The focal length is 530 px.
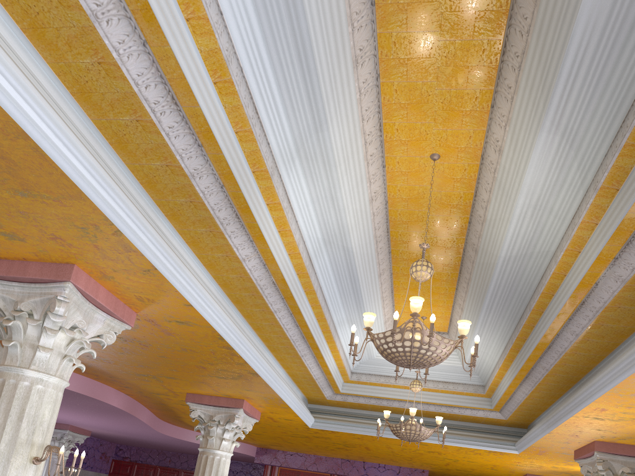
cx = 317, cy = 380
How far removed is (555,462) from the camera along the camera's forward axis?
10.2m

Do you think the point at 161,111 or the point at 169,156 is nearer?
the point at 161,111

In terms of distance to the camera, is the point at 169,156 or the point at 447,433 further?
the point at 447,433

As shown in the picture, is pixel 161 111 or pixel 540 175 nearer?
pixel 161 111

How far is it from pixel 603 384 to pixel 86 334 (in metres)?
5.11

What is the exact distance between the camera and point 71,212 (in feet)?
11.6

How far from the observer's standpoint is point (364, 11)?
358 centimetres

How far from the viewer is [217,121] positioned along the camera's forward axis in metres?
3.57

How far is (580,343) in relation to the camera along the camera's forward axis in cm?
579

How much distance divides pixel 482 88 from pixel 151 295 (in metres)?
3.25

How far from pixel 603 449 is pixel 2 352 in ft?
25.3

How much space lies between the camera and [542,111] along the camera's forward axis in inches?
145

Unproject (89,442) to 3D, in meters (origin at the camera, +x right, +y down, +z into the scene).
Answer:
(-7.45, 2.01, 17.36)

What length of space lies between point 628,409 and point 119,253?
5.57m

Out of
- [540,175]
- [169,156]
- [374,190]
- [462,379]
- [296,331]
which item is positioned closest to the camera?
[169,156]

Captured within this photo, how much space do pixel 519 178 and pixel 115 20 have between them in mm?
3197

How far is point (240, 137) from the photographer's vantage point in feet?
12.6

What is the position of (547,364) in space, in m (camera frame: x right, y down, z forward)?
(2.90, -0.21, 6.68)

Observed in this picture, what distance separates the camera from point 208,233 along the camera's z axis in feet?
15.4

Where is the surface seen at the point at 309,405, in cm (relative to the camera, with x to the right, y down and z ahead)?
(-18, 53, 1121)

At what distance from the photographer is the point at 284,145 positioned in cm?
425

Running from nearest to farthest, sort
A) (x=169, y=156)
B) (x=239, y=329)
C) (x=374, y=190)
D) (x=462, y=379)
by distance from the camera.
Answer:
1. (x=169, y=156)
2. (x=374, y=190)
3. (x=239, y=329)
4. (x=462, y=379)

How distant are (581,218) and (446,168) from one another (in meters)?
1.46
